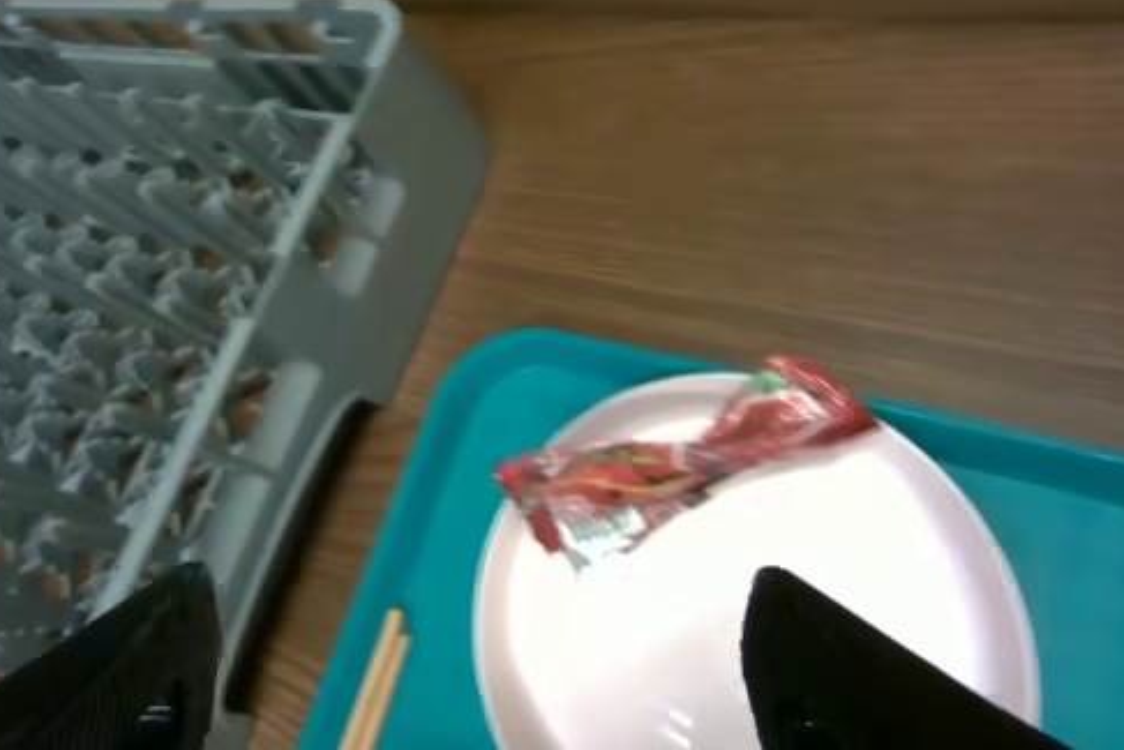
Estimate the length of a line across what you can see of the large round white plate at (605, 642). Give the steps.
Real size: about 18.5 cm
Opposite edges: (473, 618), (1009, 571)
Size in pixels = sqrt((1009 - 473)^2 + (618 - 571)^2) = 538 px
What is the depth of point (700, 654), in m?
0.28
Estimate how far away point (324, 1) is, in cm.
35.7
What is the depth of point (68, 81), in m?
0.53
